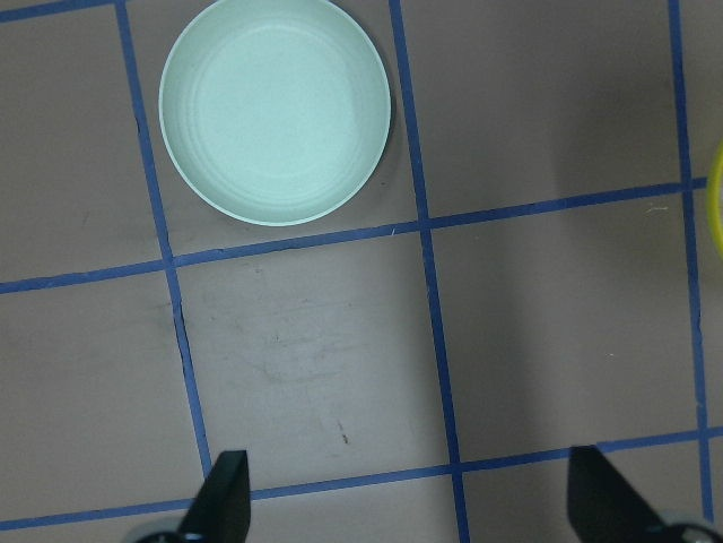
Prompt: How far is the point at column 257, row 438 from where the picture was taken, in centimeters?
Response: 51.1 centimeters

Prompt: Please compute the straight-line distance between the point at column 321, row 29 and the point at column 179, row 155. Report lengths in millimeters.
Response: 166 millimeters

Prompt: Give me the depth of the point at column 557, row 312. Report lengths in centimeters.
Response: 49.3 centimeters

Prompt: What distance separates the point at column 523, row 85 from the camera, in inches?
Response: 18.5 inches

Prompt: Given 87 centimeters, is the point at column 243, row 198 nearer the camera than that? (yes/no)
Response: Yes

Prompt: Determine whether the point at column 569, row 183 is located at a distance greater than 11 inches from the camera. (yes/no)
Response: Yes

